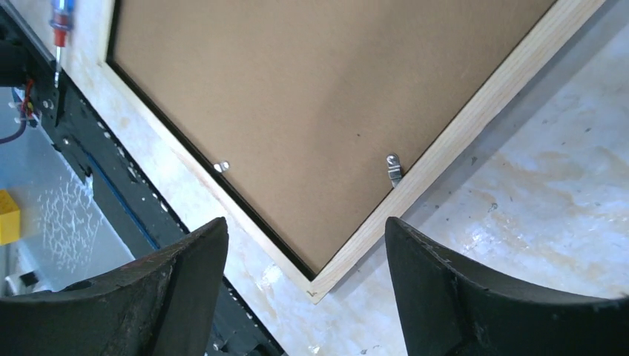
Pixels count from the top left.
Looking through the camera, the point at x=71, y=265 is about 22.1 in away.
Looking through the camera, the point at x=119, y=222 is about 16.7 in away.
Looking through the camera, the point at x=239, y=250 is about 12.5 in away.
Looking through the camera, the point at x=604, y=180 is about 6.2 in away.
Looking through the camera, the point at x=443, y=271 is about 3.3 in away.
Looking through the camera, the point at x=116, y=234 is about 17.3 in away.
